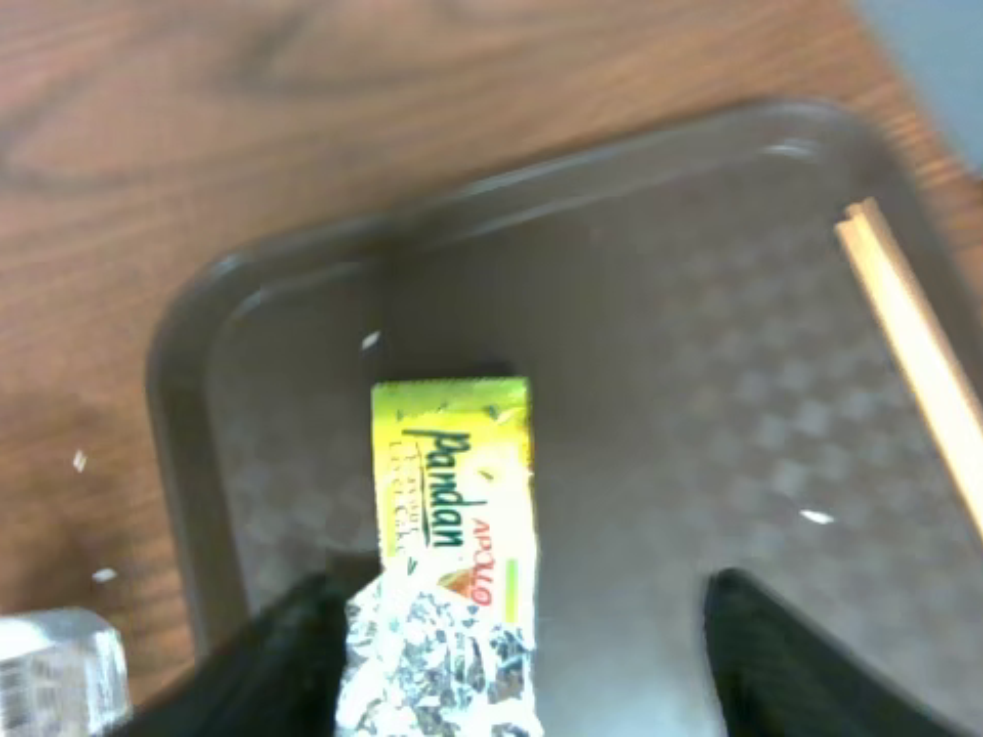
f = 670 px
To line up with the wrapper at <451, 543>, the gripper must shift left.
Counting only the direction the gripper points, the wrapper at <451, 543> is ahead of the jaw tips by 9.9 centimeters.
